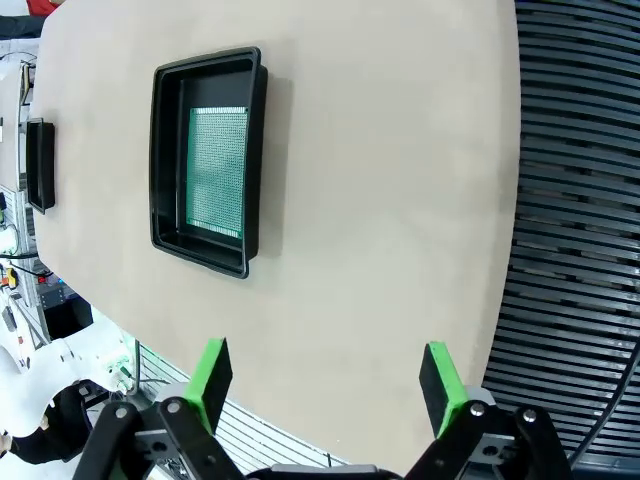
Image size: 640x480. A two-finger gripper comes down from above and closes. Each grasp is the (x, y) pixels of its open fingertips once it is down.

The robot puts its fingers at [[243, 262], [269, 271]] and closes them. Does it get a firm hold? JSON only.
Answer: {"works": false, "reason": "finger_hits_object"}

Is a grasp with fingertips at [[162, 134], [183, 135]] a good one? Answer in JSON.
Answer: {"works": true}

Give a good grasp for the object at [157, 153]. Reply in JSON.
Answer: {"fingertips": [[210, 96], [215, 39]]}

